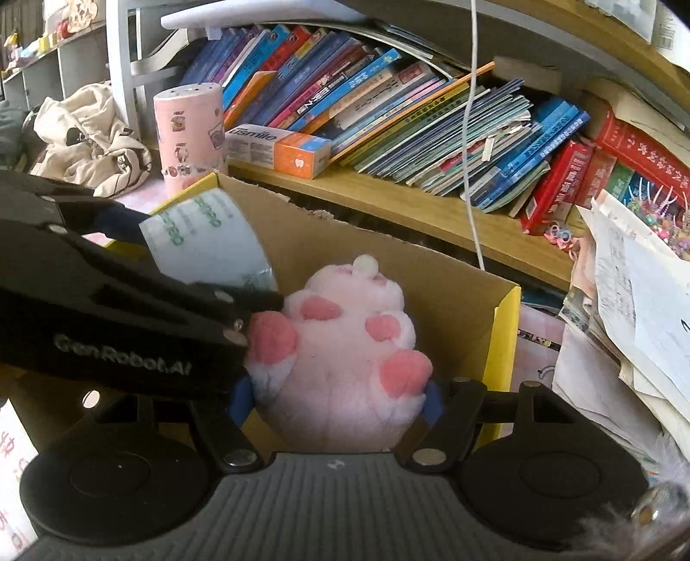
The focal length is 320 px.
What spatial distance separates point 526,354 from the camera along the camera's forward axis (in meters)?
0.282

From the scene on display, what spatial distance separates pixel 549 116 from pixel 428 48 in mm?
165

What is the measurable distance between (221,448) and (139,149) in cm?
51.0

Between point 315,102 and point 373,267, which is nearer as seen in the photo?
point 373,267

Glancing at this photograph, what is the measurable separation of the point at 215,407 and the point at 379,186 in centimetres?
36.7

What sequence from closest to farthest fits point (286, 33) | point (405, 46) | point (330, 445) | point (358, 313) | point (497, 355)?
point (330, 445) → point (358, 313) → point (497, 355) → point (405, 46) → point (286, 33)

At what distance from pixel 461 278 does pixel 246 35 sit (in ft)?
1.397

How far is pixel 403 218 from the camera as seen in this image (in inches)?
14.09

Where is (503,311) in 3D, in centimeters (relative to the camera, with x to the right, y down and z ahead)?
(10.1, 1.4, 17.1)

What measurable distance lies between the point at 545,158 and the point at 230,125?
445mm

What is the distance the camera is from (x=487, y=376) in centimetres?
14.8

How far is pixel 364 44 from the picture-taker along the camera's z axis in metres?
0.299

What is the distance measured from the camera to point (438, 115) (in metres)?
0.325

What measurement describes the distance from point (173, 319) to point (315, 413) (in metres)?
0.059

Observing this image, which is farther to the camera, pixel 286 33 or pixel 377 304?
pixel 286 33

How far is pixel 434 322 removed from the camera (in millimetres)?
218

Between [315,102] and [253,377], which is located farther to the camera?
[315,102]

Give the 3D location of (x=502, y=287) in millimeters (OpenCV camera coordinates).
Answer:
(105, 0, 180)

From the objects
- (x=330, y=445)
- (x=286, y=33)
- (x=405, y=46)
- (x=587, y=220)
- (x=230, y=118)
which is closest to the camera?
(x=330, y=445)

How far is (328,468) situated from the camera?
5.4 centimetres

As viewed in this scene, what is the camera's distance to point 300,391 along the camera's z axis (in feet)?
0.351

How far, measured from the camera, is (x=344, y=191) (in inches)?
14.85

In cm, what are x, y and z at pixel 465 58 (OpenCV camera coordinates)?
(16.7, -28.7, 30.5)
